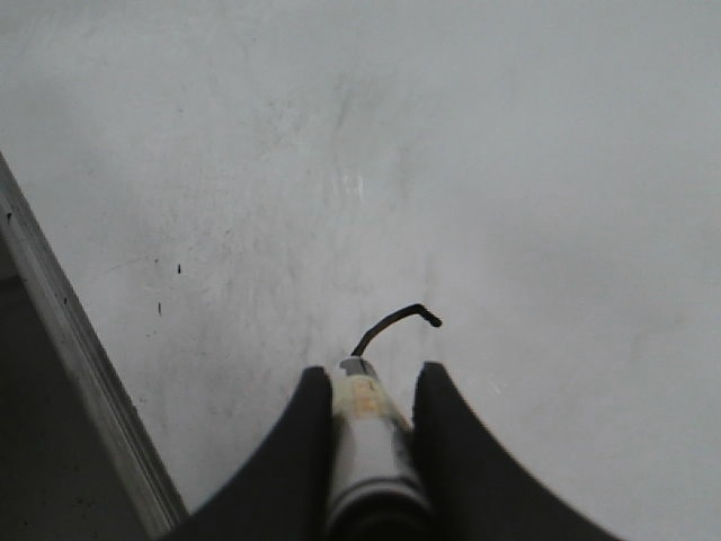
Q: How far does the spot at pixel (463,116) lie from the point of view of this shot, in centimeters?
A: about 20.0 cm
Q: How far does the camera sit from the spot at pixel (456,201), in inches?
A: about 7.7 in
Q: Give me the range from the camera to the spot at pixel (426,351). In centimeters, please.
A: about 19.2 cm
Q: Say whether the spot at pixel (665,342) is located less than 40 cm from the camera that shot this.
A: yes
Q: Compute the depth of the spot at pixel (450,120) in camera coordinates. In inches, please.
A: about 7.9 in
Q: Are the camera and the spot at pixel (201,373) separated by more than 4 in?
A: yes
